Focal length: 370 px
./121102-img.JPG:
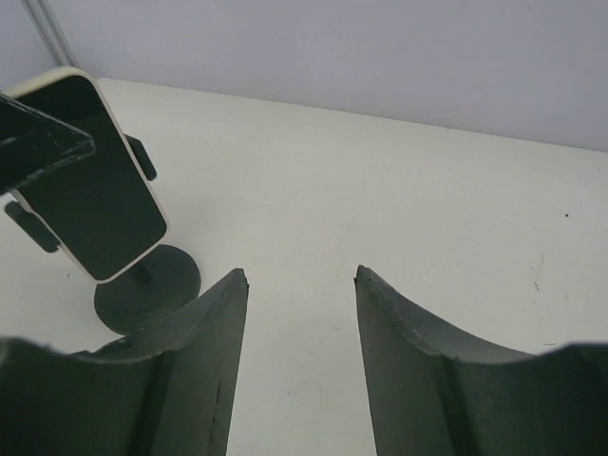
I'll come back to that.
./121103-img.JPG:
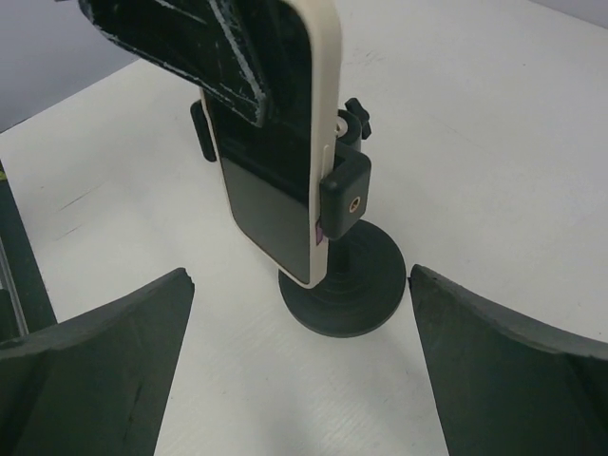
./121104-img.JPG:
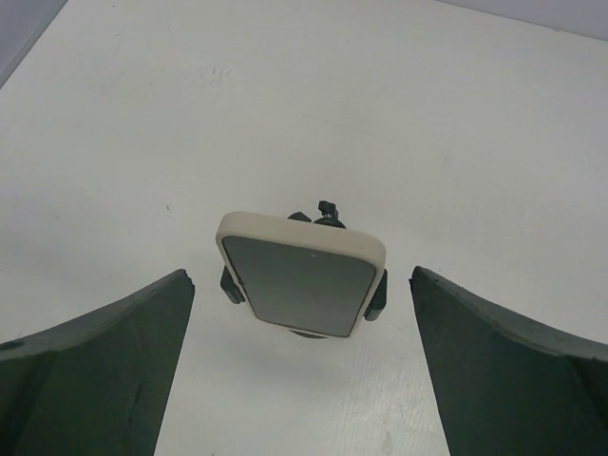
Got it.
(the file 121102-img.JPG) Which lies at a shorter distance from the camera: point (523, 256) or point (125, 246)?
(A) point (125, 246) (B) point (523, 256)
A
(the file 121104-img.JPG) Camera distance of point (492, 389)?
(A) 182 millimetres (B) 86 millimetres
B
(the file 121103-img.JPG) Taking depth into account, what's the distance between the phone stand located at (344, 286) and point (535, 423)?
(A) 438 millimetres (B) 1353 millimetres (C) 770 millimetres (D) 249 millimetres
D
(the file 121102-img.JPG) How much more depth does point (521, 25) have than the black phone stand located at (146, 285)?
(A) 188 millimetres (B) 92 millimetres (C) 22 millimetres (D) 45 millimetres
B
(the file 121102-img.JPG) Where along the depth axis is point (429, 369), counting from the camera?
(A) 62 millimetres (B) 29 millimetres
A
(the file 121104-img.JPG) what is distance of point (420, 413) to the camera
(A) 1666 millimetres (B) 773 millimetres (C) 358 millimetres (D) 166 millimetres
C
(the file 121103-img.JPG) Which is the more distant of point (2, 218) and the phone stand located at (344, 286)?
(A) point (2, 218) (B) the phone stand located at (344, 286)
A
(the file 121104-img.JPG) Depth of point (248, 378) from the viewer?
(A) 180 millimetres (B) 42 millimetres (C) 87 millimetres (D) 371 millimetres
D
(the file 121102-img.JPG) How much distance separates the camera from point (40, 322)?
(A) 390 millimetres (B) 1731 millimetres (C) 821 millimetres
A
